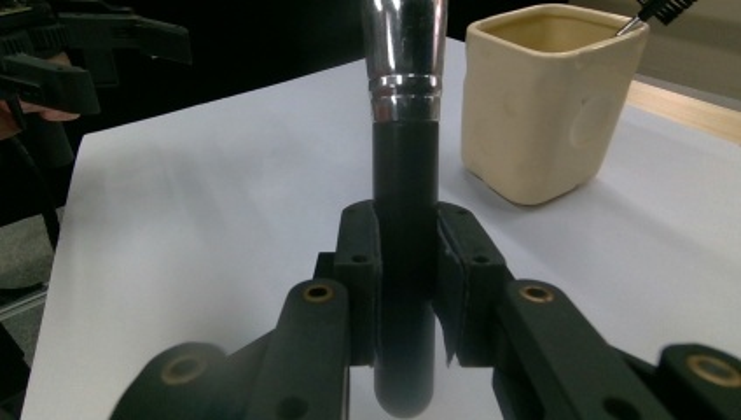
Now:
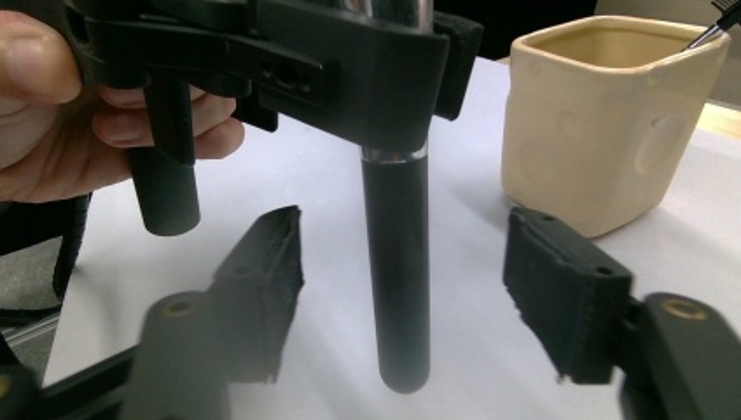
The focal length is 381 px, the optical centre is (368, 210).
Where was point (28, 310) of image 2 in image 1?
[6, 289]
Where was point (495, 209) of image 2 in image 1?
[456, 180]
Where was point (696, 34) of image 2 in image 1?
[623, 23]
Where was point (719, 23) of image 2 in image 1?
[639, 15]
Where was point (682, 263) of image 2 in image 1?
[610, 226]
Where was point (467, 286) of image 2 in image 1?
hidden
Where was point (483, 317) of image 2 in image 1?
hidden
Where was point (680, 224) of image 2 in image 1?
[613, 193]
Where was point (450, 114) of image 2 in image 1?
moved
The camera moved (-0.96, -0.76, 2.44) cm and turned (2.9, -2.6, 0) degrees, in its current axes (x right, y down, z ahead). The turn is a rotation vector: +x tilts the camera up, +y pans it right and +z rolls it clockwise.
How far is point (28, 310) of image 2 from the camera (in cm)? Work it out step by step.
In image 1: (6, 289)
Lens distortion: small
Without the rotation = (6, 289) rotated by (-2.9, 2.6, 0) degrees = (34, 306)
Disparity in x = 34 - 28 = 6 px, too small to triangulate
Depth by eye ≈ 114.3 cm
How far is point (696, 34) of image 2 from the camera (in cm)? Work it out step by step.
In image 1: (623, 23)
Lens distortion: small
Without the rotation = (623, 23) rotated by (-2.9, 2.6, 0) degrees = (642, 41)
Disparity in x = 642 - 696 = -54 px
Pixels from centre = 642 - 368 = 274 px
Depth = (focal length · move right - pixels from centre · move ahead) / disparity = (381 · (-0.96) - 274 · 2.44) / (-54) = (-365.76 - 668.56) / (-54) = -1034.32 / (-54) = 19.2 cm
